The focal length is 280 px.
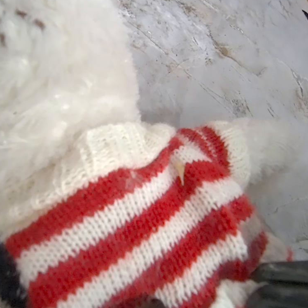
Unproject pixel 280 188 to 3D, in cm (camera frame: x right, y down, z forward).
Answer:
(11.6, 3.2, 29.9)

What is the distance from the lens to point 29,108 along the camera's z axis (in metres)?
0.09

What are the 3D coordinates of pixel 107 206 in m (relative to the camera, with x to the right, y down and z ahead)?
(-0.015, 0.015, 0.085)

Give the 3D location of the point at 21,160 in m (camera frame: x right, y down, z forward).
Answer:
(-0.045, 0.002, 0.086)

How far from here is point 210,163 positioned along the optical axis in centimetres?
12.1

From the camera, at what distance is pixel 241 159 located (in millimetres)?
145

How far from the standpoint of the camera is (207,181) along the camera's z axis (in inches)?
4.37

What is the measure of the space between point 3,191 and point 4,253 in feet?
0.07

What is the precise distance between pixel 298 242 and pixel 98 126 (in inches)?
9.98

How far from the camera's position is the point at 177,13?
31.9cm

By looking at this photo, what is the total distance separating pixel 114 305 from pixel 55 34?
81 millimetres

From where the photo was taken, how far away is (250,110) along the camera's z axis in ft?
1.07

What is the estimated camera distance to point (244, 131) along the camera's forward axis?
0.497 ft

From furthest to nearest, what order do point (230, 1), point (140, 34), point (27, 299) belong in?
point (230, 1)
point (140, 34)
point (27, 299)

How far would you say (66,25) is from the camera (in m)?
0.09

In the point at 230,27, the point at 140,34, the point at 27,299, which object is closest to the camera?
the point at 27,299

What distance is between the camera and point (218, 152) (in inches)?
5.49

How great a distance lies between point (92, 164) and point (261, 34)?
15.55 inches

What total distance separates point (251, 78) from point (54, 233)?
324 mm

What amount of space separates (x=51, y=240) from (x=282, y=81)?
0.38m

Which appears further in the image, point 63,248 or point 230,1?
point 230,1

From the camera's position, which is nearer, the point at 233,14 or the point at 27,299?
the point at 27,299

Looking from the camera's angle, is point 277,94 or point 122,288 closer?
point 122,288
